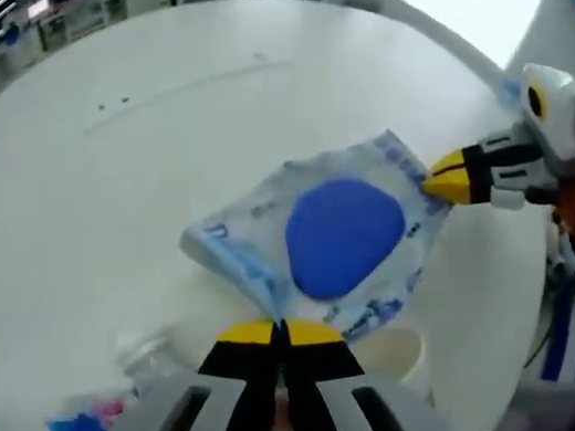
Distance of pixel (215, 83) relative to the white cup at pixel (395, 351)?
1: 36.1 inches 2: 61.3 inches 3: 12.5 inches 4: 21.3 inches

3

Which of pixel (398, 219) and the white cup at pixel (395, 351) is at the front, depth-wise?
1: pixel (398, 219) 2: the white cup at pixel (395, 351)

2

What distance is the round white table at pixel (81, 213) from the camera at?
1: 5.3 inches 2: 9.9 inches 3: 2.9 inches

1

